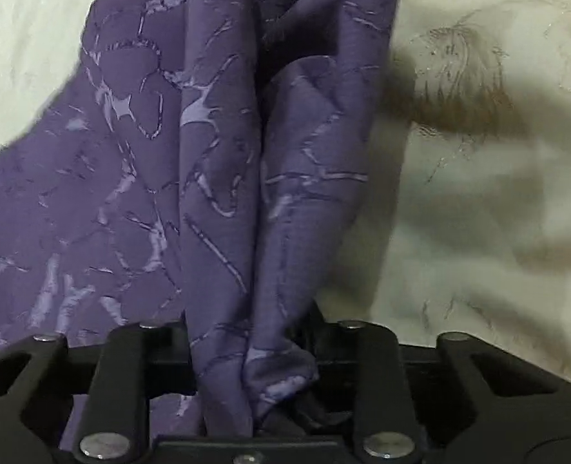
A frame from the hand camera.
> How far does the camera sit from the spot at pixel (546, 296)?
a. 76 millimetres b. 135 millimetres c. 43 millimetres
b.
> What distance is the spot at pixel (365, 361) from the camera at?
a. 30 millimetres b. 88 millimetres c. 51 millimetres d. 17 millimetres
b.
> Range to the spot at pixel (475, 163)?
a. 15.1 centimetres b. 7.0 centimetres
a.
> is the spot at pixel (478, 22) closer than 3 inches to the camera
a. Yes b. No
b.
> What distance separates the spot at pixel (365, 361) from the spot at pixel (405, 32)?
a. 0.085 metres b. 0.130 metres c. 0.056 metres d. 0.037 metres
b.
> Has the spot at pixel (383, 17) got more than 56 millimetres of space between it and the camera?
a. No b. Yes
b.
